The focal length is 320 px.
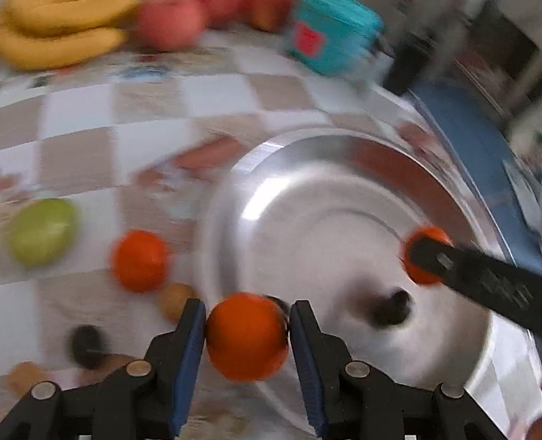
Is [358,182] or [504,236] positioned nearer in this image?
[358,182]

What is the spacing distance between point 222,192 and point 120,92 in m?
0.163

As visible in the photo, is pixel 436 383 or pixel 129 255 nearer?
pixel 129 255

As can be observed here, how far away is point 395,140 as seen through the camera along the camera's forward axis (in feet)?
1.074

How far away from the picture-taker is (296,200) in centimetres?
24.8

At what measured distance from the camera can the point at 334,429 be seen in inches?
2.52

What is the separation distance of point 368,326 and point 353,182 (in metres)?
0.123

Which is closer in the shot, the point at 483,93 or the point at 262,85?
the point at 262,85

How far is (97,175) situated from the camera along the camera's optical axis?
0.216m

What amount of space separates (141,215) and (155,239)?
0.144 feet

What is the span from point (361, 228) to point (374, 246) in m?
0.018

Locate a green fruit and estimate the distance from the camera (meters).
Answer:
(41,232), 0.156 meters

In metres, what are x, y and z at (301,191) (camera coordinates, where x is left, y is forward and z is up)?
(-0.024, 0.253, 0.022)

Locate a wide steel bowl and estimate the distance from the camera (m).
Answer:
(317, 211), 0.250 m

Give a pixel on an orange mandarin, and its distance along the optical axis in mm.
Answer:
[246,342], 102 mm

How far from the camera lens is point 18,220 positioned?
0.500ft

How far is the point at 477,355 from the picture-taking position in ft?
0.620

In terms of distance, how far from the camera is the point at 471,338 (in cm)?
20.5

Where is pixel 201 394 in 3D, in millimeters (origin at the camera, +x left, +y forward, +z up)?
(39, 165, -102)

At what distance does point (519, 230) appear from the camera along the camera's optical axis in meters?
0.323
